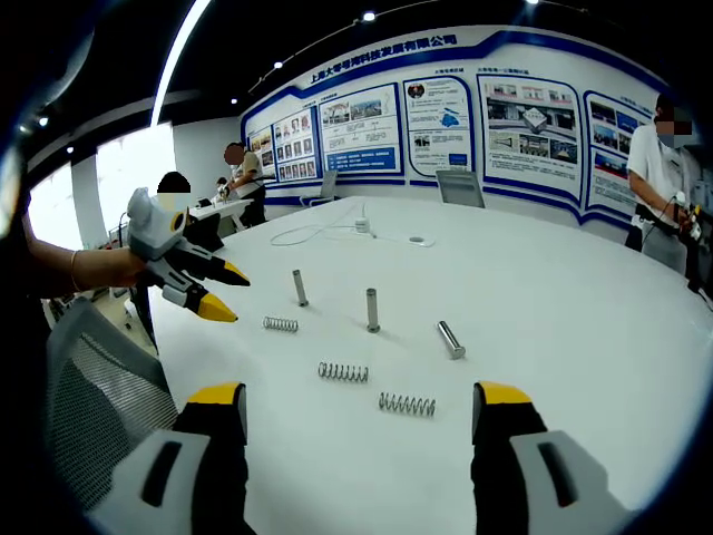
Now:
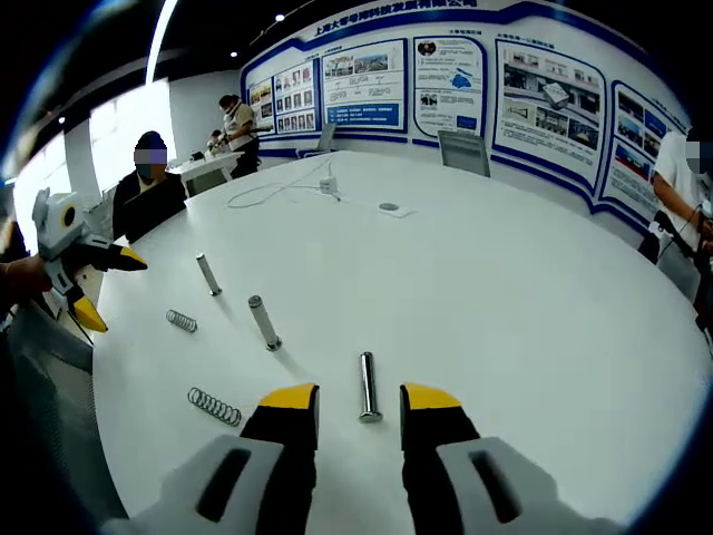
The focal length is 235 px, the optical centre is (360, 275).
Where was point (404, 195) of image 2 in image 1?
[427, 229]
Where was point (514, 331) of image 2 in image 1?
[525, 305]
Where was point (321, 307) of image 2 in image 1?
[397, 304]
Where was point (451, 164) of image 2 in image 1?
[450, 200]
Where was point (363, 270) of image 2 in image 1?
[416, 281]
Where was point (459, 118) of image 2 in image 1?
[451, 156]
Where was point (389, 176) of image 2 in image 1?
[405, 216]
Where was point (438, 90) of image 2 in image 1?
[430, 131]
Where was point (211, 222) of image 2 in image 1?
[262, 256]
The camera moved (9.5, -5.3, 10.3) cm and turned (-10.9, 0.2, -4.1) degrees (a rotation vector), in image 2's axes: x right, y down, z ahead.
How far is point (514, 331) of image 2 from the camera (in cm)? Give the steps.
In image 1: (525, 305)
Lens distortion: too large to triangulate
Depth by eye ~ 20.8 cm
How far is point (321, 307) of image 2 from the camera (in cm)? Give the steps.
In image 1: (397, 304)
Lens distortion: small
With the camera's turn undone = (397, 304) rotated by (10.9, -0.2, 4.1) degrees = (395, 262)
Shift in x = 395 - 321 = 74 px
Pixels from centre = 395 - 360 = 35 px
Depth = (focal length * move right - pixels from centre * move ahead) / shift = (235 * 9.5 - 35 * 10.3) / 74 = (2232.5 - 360.5) / 74 = 1872 / 74 = 25.3 cm
